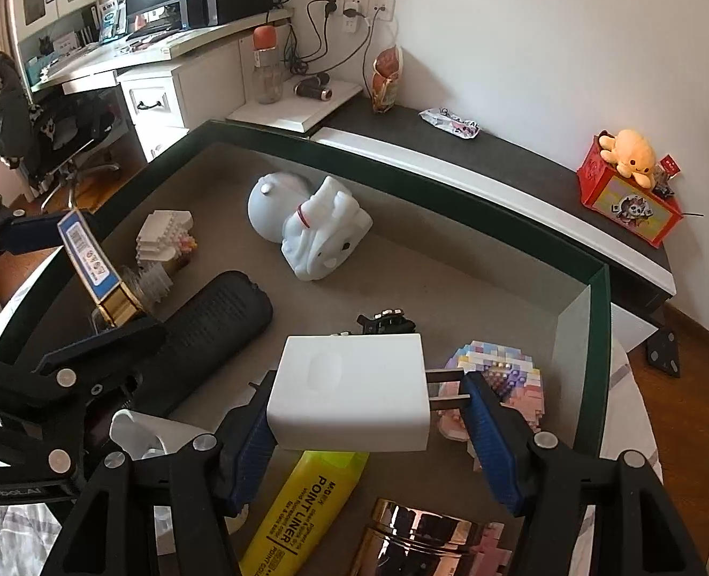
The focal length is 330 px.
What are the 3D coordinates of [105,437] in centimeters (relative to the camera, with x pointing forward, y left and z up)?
(12.3, 13.3, -7.7)

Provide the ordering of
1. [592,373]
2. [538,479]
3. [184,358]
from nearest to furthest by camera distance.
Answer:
[538,479], [592,373], [184,358]

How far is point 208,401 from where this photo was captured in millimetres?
149

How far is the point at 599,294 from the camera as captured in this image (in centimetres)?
14.1

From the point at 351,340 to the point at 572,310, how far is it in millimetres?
142

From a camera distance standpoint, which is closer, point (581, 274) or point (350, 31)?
point (581, 274)

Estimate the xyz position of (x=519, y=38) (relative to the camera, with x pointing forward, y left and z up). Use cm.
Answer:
(67.6, -47.4, 74.6)

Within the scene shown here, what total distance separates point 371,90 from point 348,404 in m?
1.17

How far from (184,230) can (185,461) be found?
16.4 centimetres

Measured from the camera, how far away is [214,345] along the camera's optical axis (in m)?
0.16

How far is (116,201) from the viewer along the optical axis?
163 millimetres

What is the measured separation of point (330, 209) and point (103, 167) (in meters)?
1.97

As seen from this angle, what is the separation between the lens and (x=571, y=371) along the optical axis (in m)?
0.14

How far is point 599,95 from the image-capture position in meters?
0.67

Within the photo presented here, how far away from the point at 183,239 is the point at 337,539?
18.7cm

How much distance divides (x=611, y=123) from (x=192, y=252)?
1163 millimetres

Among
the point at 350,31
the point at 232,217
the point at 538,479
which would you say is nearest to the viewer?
the point at 538,479

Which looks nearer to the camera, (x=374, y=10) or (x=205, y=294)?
(x=205, y=294)

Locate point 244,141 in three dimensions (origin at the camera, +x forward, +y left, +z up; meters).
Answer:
(0.204, 0.077, 0.101)

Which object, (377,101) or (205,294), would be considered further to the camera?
(377,101)

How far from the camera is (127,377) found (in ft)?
0.45

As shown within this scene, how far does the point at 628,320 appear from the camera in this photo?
2.521 feet

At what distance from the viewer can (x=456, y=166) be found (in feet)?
2.68
